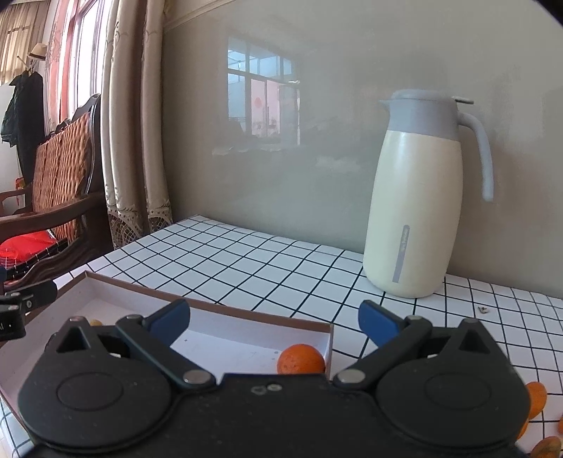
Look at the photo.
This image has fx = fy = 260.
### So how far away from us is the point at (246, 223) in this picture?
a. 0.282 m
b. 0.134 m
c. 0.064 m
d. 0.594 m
d.

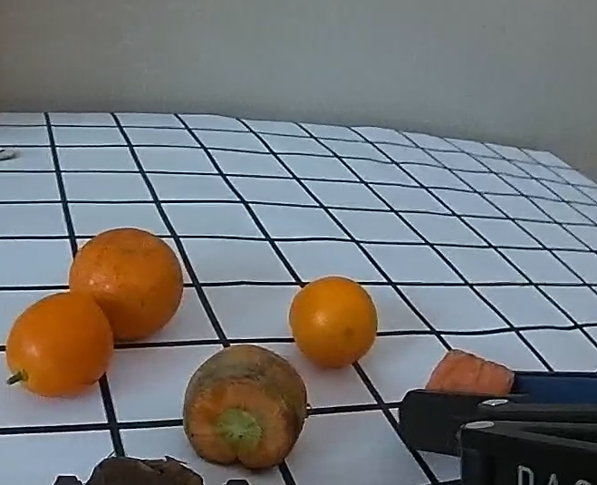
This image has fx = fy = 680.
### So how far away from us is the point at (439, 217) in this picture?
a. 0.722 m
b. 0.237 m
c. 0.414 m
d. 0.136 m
c.

